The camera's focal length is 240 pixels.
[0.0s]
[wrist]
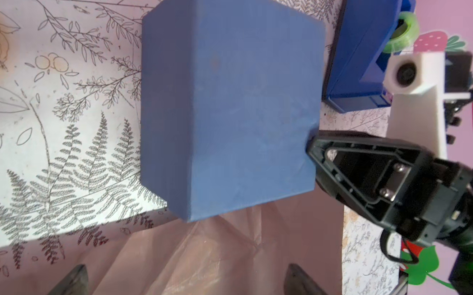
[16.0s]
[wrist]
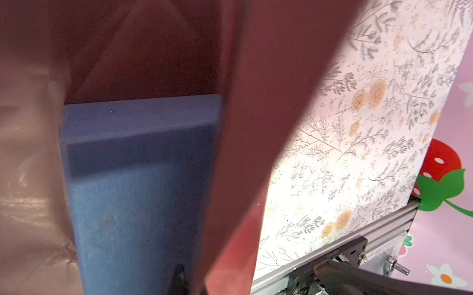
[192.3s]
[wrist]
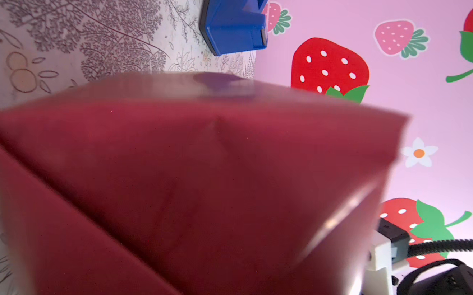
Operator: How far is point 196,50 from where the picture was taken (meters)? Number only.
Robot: 0.261
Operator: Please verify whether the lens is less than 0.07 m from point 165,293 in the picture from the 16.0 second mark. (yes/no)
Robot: no
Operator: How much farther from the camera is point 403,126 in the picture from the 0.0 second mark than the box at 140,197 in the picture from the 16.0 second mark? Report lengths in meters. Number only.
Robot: 0.124
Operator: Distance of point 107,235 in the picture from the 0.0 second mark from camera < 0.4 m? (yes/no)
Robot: yes
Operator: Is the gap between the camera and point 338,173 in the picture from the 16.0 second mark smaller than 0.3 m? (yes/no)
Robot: no
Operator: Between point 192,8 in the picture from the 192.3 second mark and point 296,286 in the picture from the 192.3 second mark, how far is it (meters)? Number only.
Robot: 0.244
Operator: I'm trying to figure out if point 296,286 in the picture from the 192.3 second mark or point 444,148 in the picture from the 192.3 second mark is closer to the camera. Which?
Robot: point 296,286 in the picture from the 192.3 second mark
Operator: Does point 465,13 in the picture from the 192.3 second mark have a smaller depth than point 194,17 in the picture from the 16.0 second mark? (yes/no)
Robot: no
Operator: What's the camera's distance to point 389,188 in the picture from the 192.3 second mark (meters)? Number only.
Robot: 0.662
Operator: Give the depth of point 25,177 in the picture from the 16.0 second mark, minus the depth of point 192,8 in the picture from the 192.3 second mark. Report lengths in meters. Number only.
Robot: -0.089
